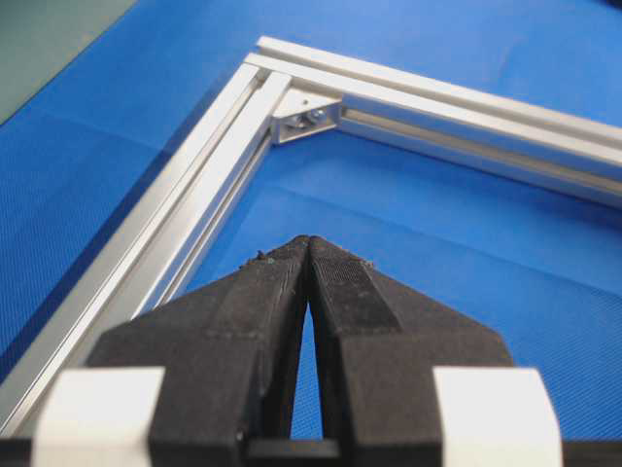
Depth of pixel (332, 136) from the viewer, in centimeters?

34.7 cm

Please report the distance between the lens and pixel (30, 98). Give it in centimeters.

35.7 cm

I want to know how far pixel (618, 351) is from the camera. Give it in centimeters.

26.2 cm

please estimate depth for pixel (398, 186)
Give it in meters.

0.323 m

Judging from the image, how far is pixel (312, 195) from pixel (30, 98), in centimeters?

17.7 cm

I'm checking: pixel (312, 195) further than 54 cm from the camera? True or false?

false

